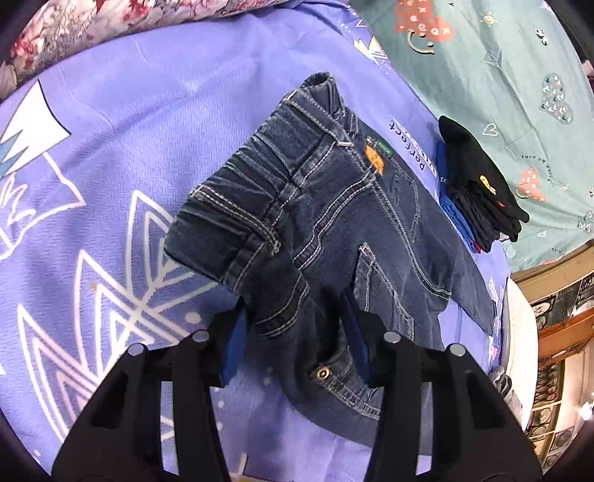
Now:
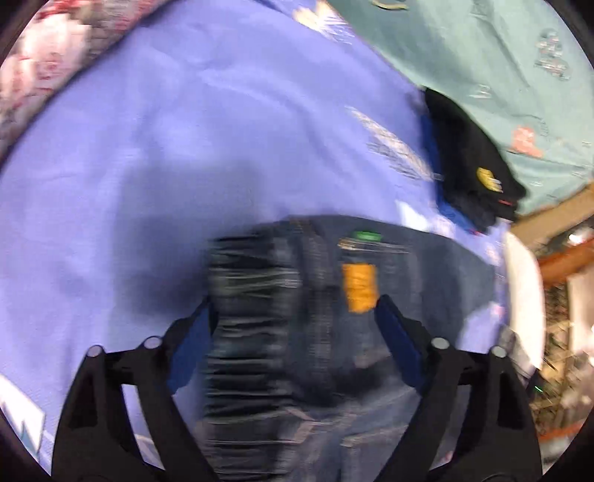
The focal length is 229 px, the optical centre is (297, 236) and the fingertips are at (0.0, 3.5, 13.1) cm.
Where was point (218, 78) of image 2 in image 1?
[297, 56]
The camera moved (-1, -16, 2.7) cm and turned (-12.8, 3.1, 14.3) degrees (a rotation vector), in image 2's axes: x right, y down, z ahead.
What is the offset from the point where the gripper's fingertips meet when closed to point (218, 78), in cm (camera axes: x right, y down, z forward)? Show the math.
In image 1: (297, 56)
Lens distortion: too large to triangulate
Depth by eye: about 16.8 cm
Right of the camera: about -7.4 cm
Down from the camera: about -14.9 cm
Offset = (right, down, depth) - fingertips = (-7.4, -14.9, 16.8) - (0.0, 3.5, 13.1) = (-7.4, -18.4, 3.7) cm
Between the fingers? no
